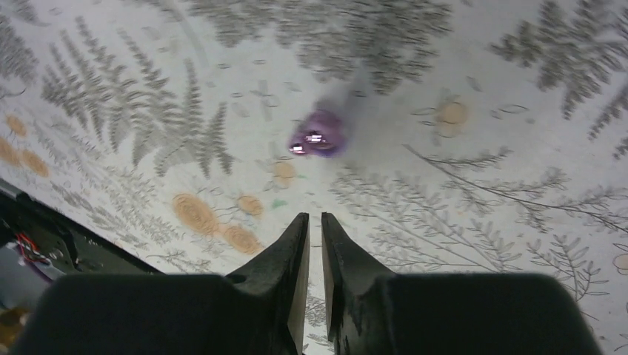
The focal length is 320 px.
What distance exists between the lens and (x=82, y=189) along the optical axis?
28.4 cm

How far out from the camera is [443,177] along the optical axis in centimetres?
15.2

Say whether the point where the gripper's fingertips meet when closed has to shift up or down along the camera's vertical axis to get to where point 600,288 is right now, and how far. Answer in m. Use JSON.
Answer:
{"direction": "down", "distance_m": 0.034}

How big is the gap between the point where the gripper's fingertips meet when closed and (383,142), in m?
0.049

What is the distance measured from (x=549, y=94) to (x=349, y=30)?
0.080 m

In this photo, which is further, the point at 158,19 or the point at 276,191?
the point at 276,191

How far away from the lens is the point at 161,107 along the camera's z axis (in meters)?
0.193

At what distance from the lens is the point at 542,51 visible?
0.367 ft

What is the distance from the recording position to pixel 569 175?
0.431ft

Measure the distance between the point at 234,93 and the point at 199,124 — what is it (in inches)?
1.41

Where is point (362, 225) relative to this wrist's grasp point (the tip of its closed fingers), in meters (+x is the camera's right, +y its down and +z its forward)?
(0.027, 0.008, 0.038)

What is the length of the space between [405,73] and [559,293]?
0.115m

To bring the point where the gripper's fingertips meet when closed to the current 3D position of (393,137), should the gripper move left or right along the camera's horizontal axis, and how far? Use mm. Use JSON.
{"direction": "right", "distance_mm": 37}

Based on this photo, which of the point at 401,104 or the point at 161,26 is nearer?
the point at 401,104

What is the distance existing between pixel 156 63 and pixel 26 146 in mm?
197

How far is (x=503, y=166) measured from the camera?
0.139 meters

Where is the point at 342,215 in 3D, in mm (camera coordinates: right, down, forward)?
(15, 20, 189)

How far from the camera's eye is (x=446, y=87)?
130mm

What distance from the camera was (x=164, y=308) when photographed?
0.032 meters

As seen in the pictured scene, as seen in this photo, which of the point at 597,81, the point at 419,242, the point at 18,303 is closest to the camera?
the point at 597,81

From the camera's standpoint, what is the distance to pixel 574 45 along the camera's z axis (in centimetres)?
10.8

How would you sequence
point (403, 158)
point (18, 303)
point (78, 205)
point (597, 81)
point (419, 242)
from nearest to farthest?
point (597, 81) → point (403, 158) → point (419, 242) → point (78, 205) → point (18, 303)

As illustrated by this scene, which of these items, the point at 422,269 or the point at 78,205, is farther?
the point at 78,205

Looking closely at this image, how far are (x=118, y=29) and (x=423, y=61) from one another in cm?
16.0

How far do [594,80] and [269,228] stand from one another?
0.182 metres

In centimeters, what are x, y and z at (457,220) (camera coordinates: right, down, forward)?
(7.1, 2.0, 16.2)

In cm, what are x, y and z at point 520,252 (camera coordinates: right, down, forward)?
(10.3, 3.6, 16.0)
